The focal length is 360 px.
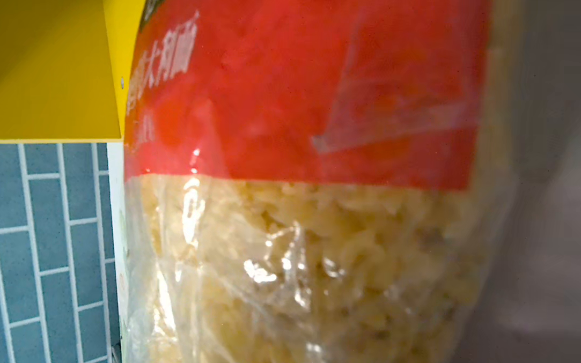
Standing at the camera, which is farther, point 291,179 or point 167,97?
point 167,97

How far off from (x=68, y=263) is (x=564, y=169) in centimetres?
57.4

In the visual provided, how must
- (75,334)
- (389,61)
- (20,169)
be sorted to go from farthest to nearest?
(75,334)
(20,169)
(389,61)

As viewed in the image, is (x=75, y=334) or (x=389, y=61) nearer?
(x=389, y=61)

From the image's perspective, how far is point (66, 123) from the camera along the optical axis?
303 millimetres

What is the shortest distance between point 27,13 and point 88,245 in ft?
1.030

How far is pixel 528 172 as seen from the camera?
8.0 centimetres

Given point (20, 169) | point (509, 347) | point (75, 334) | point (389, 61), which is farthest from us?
point (75, 334)

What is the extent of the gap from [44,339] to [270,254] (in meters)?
0.587

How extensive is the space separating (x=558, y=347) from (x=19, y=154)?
54.4 centimetres

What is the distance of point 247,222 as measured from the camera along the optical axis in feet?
0.234

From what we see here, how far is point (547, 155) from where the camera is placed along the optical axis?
7.7 cm

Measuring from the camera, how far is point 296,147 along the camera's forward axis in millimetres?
66

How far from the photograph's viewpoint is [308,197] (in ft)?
0.215

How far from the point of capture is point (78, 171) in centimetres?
49.0

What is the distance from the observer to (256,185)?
2.74 inches

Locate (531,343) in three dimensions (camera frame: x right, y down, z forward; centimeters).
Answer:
(5.4, 3.4, 8.1)

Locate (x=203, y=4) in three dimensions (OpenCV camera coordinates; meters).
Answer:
(-0.019, -0.036, 0.083)

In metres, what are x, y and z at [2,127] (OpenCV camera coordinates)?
(-0.221, -0.038, 0.277)

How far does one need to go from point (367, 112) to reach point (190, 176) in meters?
0.040

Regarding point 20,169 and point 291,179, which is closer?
point 291,179

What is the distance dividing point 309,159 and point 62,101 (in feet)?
1.024

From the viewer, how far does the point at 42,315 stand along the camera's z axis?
48.9 cm
